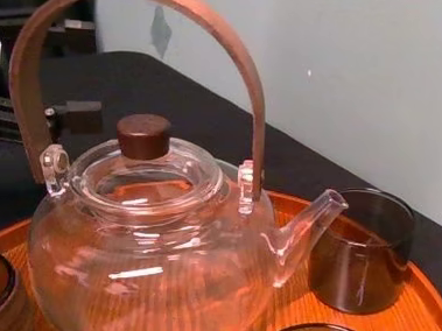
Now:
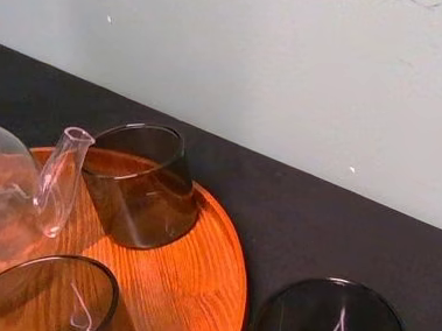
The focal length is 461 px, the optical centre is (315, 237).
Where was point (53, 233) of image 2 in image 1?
[279, 284]
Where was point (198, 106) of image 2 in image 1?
[384, 168]
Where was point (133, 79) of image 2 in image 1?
[316, 130]
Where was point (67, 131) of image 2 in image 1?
[326, 192]
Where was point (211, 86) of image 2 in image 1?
[406, 153]
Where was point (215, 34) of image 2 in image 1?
[430, 107]
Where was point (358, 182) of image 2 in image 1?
out of view
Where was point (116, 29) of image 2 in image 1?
[314, 83]
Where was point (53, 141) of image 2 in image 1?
hidden
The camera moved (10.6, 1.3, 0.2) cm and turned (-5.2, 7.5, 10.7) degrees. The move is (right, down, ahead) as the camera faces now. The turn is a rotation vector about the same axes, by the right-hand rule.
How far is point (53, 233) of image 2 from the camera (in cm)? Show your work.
Match in image 1: (279, 284)
Lens distortion: small
Corrected for the turn = (279, 284) rotated by (5.2, -7.5, -10.7) degrees = (224, 254)
Disparity in x = 224 - 53 = 171 px
Pixels from centre = 224 - 315 = -91 px
Depth = (focal length · move right - pixels from centre · move ahead) / disparity = (461 · 10.6 - (-91) · 0.2) / 171 = (4886.6 - (-18.2)) / 171 = 4904.8 / 171 = 28.7 cm
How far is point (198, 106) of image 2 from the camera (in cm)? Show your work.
Match in image 1: (384, 168)
Lens distortion: small
Corrected for the turn = (384, 168) rotated by (5.2, -7.5, -10.7) degrees = (306, 119)
Disparity in x = 306 - 198 = 108 px
Pixels from centre = 306 - 315 = -9 px
Depth = (focal length · move right - pixels from centre · move ahead) / disparity = (461 · 10.6 - (-9) · 0.2) / 108 = (4886.6 - (-1.8)) / 108 = 4888.4 / 108 = 45.3 cm
